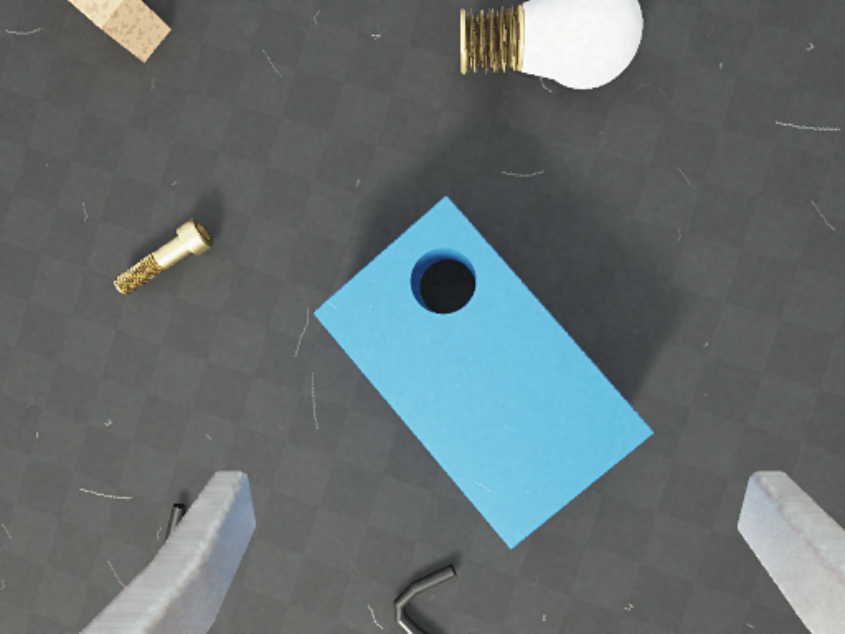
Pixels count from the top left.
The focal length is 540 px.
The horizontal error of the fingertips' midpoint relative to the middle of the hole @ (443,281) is 5.5 centimetres.
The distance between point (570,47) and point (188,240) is 18.5 centimetres.
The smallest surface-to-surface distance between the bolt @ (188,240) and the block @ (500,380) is 6.7 centimetres.
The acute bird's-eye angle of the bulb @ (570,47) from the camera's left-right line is 1°.
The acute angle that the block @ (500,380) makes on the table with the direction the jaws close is 50°.
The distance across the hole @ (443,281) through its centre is 2.6 centimetres.
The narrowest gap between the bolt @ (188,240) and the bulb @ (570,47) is 13.9 centimetres.
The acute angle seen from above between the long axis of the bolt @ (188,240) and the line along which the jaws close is 32°.
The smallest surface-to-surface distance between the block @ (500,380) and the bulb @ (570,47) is 5.8 centimetres.
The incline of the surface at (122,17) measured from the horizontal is 89°.
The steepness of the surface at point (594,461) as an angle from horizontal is 0°.
